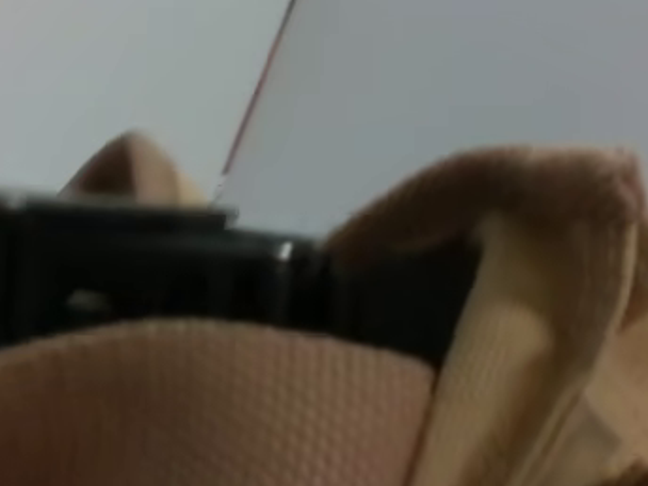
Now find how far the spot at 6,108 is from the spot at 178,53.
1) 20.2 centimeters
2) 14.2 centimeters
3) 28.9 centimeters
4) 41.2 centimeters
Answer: 2
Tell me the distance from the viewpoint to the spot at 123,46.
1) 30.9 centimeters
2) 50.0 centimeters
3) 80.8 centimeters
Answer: 3
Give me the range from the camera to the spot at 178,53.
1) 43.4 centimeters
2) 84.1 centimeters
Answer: 2
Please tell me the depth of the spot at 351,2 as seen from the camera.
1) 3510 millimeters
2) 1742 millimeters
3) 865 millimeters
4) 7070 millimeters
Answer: 3
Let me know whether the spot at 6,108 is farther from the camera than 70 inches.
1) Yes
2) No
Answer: 2
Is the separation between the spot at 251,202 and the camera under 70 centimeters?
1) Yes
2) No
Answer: 2
